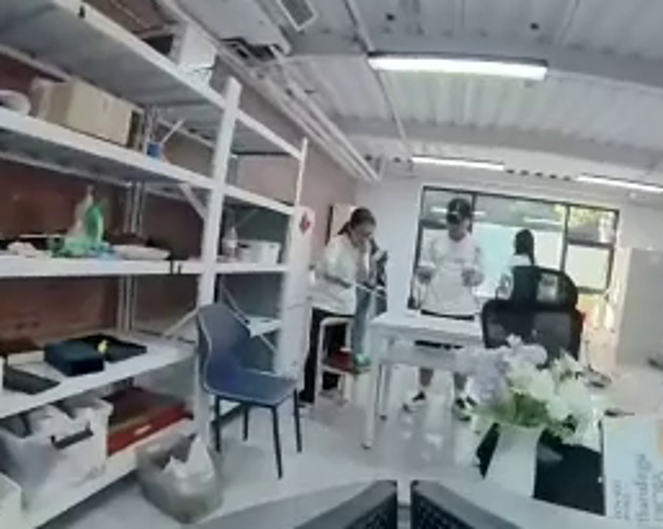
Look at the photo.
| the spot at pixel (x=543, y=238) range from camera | 426.4 cm. |
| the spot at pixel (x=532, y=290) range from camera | 131.7 cm. |
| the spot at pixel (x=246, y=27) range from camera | 242.7 cm. |
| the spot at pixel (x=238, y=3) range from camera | 216.1 cm. |
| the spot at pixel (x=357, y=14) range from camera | 228.5 cm. |
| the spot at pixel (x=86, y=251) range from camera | 140.8 cm. |
